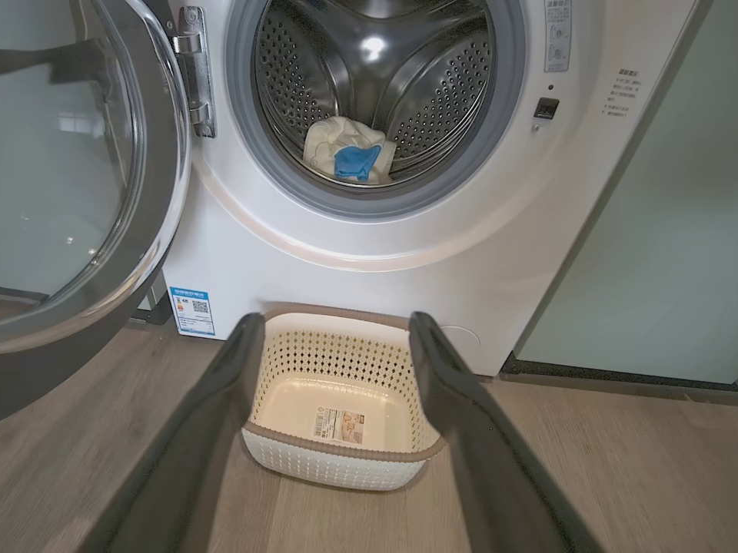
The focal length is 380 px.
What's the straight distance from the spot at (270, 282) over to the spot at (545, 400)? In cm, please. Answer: 53.2cm
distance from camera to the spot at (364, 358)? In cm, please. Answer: 64.6cm
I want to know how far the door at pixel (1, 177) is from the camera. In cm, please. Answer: 24.7cm
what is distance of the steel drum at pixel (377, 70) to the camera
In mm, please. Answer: 694mm
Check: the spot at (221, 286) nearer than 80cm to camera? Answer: yes
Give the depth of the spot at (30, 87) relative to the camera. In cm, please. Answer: 24.5cm
